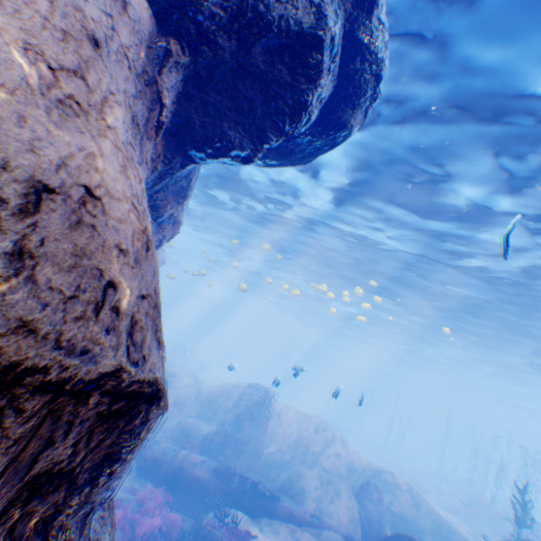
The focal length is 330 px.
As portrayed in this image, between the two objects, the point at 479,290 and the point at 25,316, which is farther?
the point at 479,290

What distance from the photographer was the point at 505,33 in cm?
623

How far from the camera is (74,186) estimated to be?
1.71 metres

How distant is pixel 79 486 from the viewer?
6.09 ft

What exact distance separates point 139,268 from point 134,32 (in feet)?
6.92

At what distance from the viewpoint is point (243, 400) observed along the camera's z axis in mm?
17689

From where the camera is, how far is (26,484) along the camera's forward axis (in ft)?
4.92

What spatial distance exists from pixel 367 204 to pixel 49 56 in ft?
43.7

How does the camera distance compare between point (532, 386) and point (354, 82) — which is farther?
point (532, 386)

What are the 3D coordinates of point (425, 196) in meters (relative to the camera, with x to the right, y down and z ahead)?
(5.63, -2.71, 11.83)

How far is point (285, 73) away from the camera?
3.94 m

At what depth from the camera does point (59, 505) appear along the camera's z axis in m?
1.78

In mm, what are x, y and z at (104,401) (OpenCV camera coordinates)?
(-875, 689, 1778)

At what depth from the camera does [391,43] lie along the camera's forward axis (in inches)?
287

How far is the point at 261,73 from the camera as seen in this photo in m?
3.96

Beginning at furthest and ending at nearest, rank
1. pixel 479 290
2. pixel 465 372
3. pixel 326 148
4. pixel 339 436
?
pixel 465 372 → pixel 339 436 → pixel 479 290 → pixel 326 148

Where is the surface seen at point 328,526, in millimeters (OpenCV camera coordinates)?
(1998, 8772, 11531)

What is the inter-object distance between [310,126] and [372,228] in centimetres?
1108

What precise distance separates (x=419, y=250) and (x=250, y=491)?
41.7 feet

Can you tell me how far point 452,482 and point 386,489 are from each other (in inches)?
1263

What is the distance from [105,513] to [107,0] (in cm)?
445

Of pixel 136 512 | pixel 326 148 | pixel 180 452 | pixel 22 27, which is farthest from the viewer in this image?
pixel 180 452
